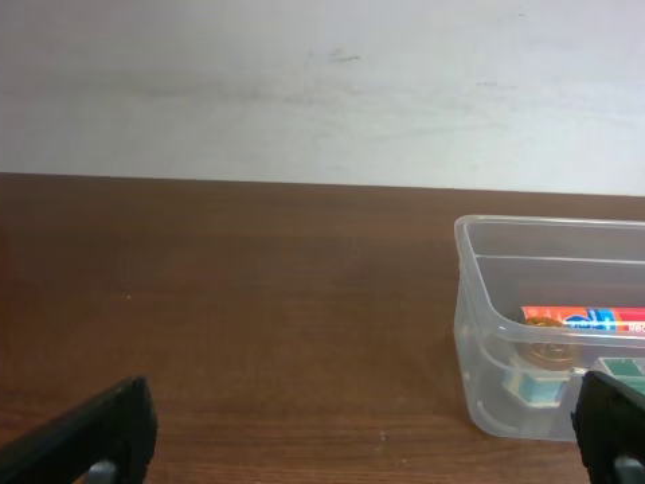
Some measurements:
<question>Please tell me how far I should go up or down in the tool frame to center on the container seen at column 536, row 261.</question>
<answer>Down by 9.5 centimetres.</answer>
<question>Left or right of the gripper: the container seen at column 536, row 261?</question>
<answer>Right.</answer>
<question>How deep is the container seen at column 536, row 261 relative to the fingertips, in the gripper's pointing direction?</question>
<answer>23.7 centimetres.</answer>
